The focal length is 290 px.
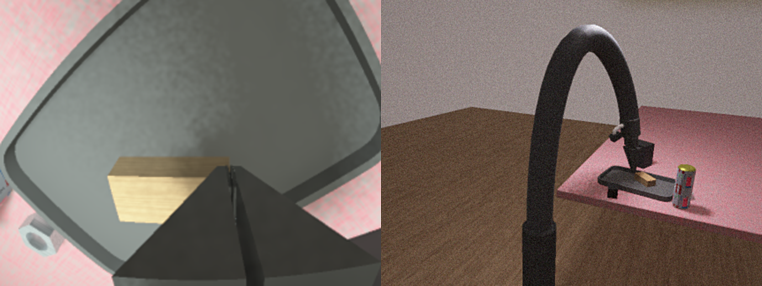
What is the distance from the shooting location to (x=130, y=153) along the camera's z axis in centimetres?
19.5

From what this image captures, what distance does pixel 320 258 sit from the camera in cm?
6.2

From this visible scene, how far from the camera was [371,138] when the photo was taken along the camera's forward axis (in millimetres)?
166

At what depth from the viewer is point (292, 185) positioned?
0.19 metres

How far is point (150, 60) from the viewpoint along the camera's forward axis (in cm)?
16.3

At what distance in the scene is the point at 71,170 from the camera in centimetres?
20.8

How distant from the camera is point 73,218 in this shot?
0.23m

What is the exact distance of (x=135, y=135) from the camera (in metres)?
0.19

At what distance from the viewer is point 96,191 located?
215 millimetres
